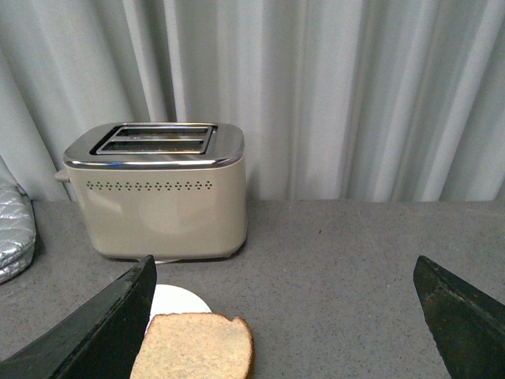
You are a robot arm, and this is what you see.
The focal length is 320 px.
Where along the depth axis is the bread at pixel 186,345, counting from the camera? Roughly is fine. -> It's 36 cm away.
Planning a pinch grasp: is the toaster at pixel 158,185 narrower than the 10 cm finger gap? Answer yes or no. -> No.
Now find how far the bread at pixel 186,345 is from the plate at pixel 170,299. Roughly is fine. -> They're about 9 cm apart.
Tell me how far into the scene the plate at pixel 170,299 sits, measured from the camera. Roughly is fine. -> Close to 43 cm.
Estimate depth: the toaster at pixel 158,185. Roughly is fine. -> 42 cm from the camera.
